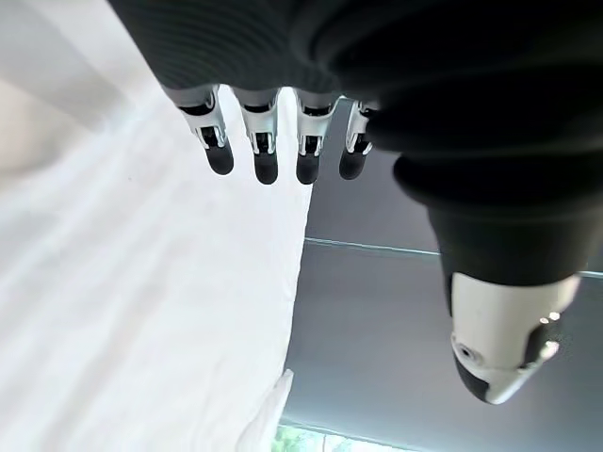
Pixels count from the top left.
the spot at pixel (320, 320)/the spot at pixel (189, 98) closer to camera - The spot at pixel (189, 98)
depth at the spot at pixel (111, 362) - 23.5 centimetres
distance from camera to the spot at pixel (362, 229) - 112.9 centimetres
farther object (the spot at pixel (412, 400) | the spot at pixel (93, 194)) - The spot at pixel (412, 400)
